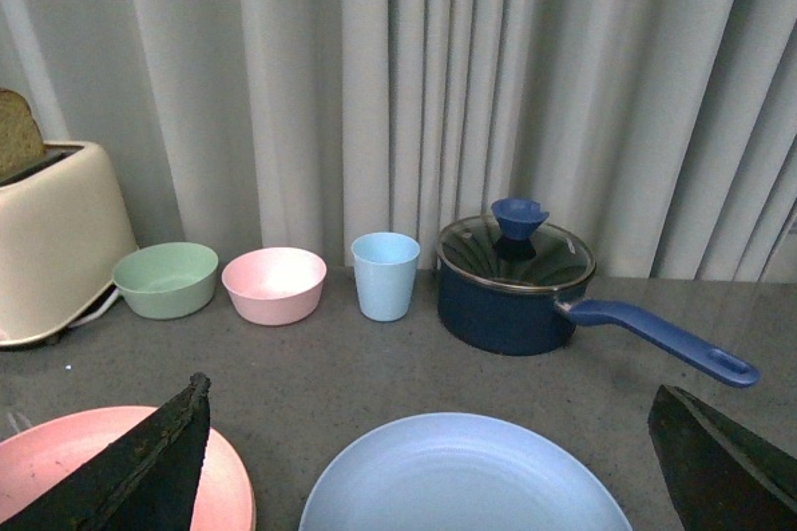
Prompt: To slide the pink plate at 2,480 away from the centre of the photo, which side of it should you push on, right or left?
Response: right

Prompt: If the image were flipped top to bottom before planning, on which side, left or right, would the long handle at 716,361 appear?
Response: right

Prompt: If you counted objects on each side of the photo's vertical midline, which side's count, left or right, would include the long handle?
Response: right

